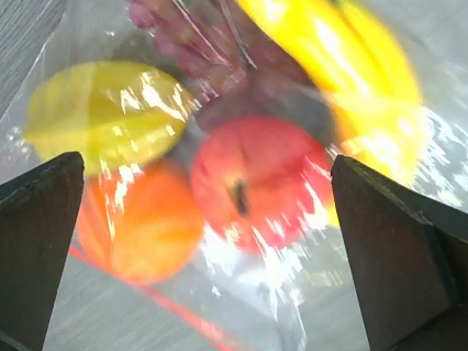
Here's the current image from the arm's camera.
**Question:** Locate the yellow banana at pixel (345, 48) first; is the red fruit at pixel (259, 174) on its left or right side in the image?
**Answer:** left

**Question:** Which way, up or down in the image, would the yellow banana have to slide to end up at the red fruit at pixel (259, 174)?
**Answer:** down

